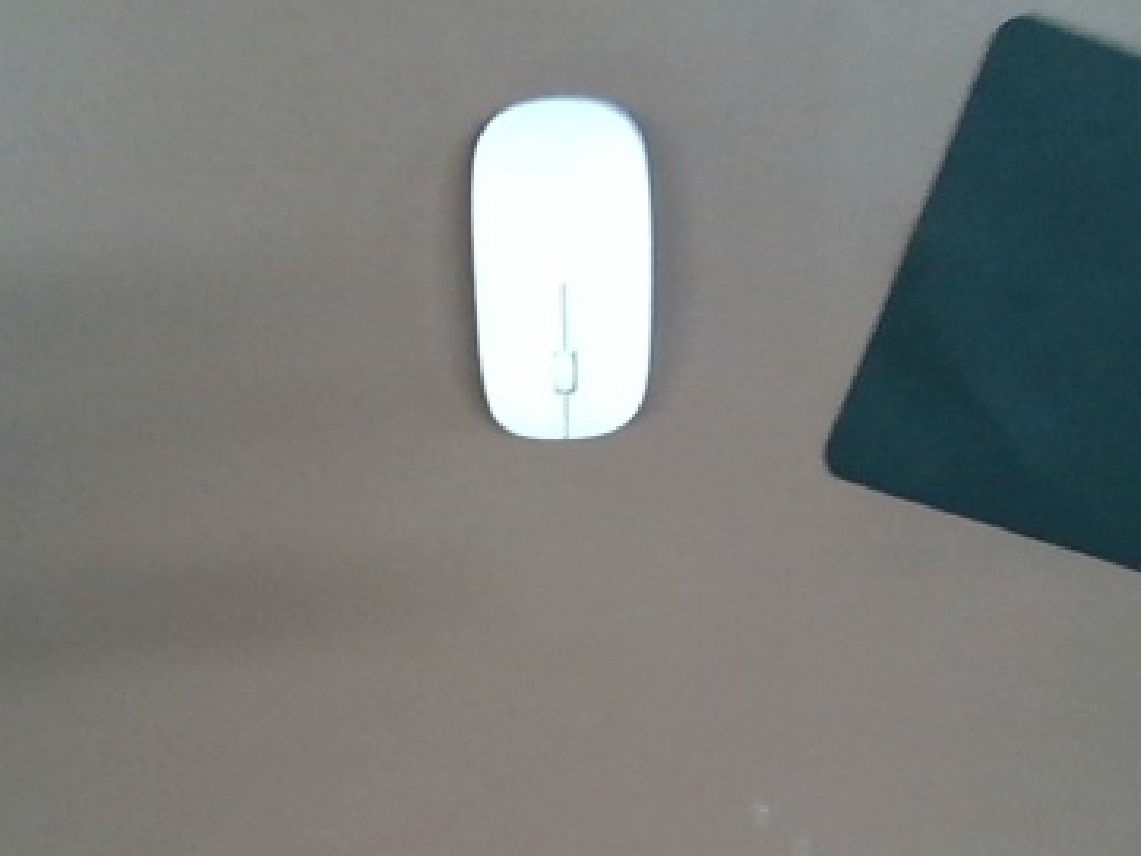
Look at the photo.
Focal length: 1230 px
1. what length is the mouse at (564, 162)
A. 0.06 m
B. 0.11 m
B. 0.11 m
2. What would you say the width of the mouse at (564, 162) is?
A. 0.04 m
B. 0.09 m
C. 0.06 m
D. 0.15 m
C. 0.06 m
